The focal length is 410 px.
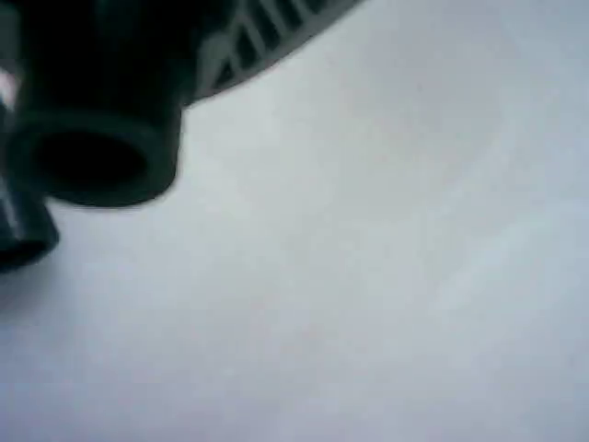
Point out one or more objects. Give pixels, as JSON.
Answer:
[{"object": "black sleeve", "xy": [93, 139]}]

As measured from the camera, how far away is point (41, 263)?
0.716 feet
